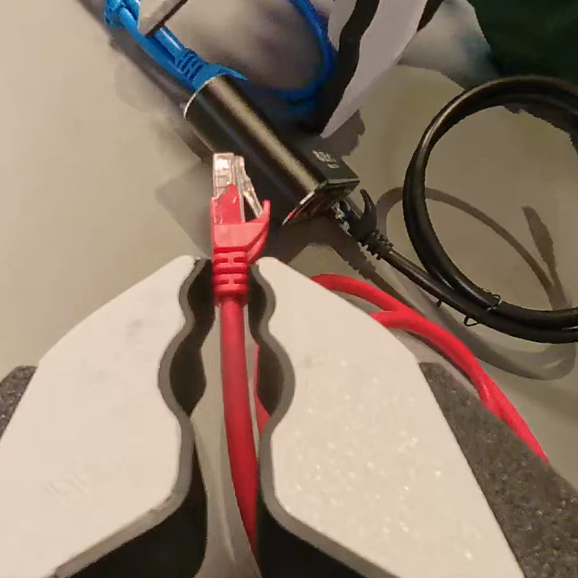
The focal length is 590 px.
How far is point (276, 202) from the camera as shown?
0.663ft

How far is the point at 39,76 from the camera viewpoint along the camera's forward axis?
217 millimetres

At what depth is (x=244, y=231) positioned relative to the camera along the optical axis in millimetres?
137

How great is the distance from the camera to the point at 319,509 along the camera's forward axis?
7.1cm

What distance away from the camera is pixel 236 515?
16.9 centimetres
